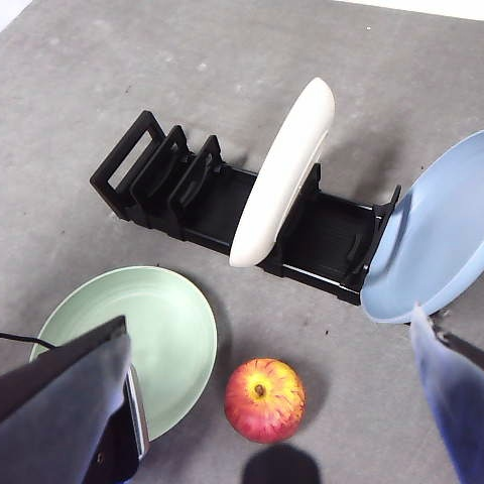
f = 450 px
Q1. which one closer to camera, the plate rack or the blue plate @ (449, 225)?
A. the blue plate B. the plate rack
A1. A. the blue plate

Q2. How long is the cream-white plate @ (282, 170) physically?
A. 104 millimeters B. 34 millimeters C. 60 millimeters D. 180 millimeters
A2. D. 180 millimeters

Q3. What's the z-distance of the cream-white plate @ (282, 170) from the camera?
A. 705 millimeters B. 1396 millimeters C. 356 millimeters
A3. C. 356 millimeters

